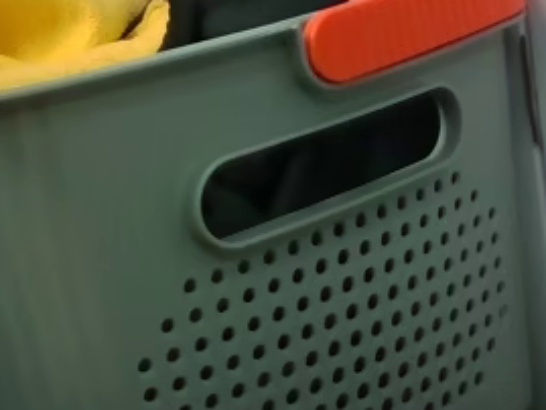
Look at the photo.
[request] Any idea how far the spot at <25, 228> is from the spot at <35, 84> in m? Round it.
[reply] 0.05 metres
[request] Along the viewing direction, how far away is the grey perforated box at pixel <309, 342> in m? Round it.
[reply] 0.45 metres
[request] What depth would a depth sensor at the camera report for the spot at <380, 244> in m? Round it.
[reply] 0.47 metres
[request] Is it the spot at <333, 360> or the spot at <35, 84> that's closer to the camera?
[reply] the spot at <35, 84>
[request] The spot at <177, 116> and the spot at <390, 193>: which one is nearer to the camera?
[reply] the spot at <177, 116>
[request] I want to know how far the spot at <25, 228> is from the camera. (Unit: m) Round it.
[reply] 0.38 metres
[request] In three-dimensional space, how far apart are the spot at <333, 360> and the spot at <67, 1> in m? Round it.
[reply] 0.18 metres
